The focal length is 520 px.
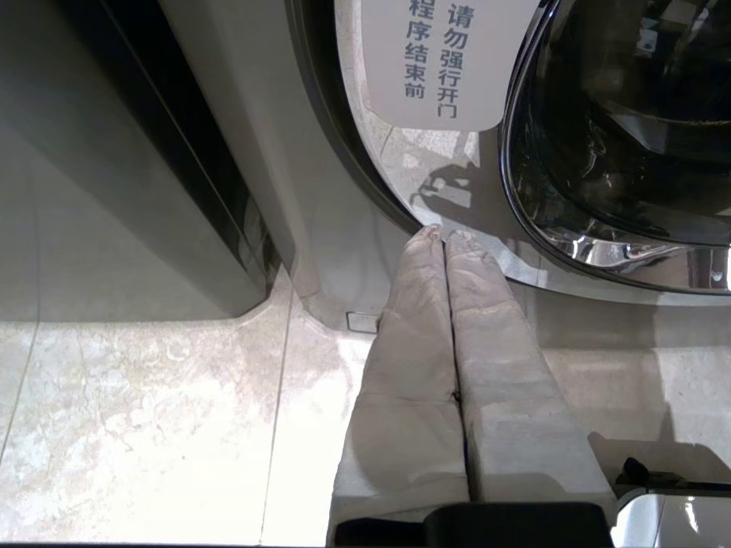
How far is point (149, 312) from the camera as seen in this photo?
25.84 inches

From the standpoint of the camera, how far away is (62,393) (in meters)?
0.698

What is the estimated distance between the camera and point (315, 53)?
0.604ft

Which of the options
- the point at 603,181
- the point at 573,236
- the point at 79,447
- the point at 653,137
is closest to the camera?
the point at 653,137

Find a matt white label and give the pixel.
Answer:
(435, 61)

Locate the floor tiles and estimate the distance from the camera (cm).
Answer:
(126, 417), 69.2 cm

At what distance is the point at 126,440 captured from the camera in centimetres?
68.4

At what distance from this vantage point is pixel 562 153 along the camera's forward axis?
0.255 m

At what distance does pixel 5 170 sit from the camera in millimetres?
308

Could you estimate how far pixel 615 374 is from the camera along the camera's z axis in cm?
70.8

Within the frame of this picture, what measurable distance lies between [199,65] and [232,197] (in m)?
0.269

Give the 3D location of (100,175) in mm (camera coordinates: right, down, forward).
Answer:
(-164, -61, 330)

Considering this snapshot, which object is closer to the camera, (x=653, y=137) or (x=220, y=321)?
(x=653, y=137)

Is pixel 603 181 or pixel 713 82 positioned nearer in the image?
pixel 713 82

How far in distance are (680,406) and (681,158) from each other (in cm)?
57.9

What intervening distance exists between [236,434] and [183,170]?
0.422 m

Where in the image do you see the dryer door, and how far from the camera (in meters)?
[681, 148], 0.242 meters

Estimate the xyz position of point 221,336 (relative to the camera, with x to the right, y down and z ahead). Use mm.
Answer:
(-197, 86, 727)

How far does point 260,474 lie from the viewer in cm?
67.5

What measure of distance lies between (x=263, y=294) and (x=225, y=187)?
264 millimetres
